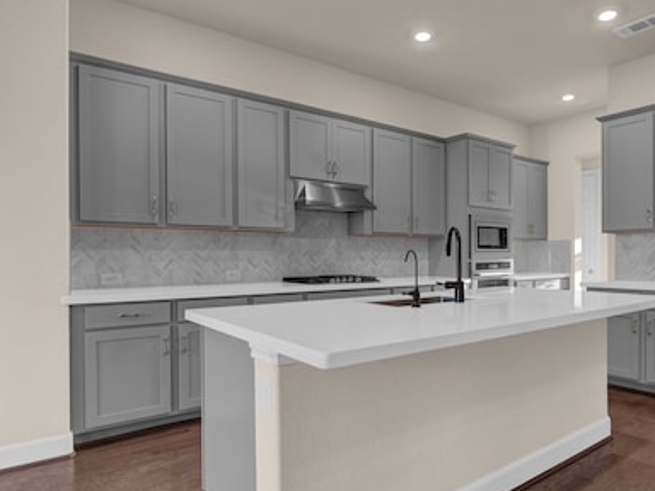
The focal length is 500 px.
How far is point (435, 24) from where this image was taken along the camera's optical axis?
3.97 metres

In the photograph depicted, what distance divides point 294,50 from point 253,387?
355cm

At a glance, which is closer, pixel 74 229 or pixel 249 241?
pixel 74 229

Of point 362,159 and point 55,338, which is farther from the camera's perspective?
point 362,159

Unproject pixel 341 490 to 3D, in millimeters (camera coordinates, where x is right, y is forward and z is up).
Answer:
(55, 1695, -861)

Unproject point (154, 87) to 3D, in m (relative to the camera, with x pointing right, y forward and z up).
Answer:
(-1.20, 3.68, 1.10)

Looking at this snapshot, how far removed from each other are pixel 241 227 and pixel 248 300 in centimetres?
72

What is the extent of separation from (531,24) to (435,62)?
39.0 inches

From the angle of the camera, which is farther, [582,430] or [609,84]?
[609,84]

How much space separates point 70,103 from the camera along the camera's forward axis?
3.39 metres

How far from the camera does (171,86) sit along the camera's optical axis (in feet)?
12.3

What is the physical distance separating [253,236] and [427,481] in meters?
2.86

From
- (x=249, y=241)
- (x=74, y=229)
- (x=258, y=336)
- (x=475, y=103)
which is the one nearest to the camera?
(x=258, y=336)

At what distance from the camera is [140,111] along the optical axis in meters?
3.62

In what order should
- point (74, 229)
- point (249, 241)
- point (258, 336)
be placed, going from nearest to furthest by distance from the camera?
1. point (258, 336)
2. point (74, 229)
3. point (249, 241)

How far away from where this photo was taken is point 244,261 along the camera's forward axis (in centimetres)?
434

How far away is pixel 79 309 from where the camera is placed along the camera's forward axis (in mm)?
3030

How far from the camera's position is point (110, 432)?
3.15m

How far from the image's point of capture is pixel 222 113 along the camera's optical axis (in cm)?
396

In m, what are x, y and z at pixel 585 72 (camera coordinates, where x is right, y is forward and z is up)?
(2.56, 4.78, 1.70)

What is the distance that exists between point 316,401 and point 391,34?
135 inches

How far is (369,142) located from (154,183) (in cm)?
207

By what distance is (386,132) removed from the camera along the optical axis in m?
4.96
